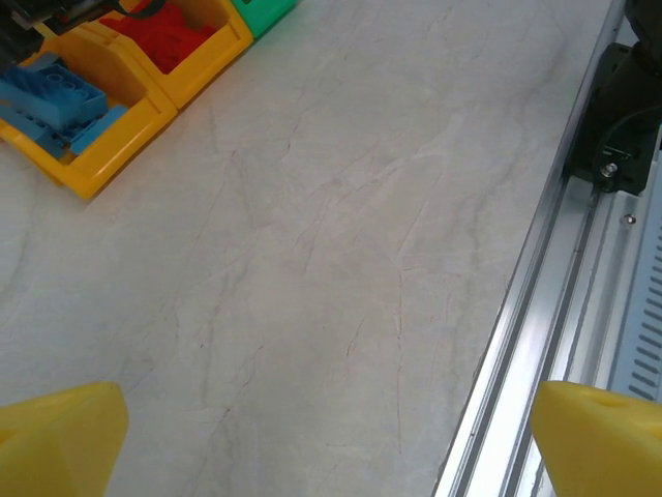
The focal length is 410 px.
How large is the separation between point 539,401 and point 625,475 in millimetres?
25

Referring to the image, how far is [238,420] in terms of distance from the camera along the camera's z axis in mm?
290

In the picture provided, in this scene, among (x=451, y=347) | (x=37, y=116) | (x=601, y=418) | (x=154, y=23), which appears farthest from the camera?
(x=154, y=23)

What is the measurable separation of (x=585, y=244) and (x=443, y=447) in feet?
0.712

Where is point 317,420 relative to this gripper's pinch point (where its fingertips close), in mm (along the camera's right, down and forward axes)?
(-7, 87, 198)

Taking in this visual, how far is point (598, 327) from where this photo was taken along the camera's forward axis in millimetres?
320

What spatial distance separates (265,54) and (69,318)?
336 millimetres

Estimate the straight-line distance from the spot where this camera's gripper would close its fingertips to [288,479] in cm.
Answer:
22.0

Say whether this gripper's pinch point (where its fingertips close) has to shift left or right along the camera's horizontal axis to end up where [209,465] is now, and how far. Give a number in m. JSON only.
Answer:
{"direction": "left", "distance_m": 0.081}

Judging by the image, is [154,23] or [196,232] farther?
[154,23]

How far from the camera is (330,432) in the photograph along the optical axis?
0.942 feet

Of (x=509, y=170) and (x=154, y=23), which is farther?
(x=154, y=23)

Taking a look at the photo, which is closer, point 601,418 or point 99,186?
point 601,418

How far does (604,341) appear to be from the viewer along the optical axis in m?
0.316

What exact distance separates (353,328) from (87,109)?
312 millimetres

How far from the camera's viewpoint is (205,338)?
31.6cm

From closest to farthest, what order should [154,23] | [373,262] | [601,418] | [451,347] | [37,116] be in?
1. [601,418]
2. [451,347]
3. [373,262]
4. [37,116]
5. [154,23]

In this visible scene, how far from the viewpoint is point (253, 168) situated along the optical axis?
388 mm

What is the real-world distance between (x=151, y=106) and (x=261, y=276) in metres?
0.187

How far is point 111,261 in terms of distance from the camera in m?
0.345

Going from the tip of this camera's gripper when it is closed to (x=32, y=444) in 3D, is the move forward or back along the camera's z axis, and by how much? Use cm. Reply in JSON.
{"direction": "back", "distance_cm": 2.8}

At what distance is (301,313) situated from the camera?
0.326 meters

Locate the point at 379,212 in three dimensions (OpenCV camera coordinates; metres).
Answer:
(0.049, -0.033, 0.366)

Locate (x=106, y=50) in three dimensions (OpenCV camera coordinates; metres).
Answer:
(-0.190, -0.173, 0.349)

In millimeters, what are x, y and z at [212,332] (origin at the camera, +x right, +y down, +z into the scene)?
(-88, 65, 318)

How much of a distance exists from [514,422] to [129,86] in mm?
432

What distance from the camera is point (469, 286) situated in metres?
0.336
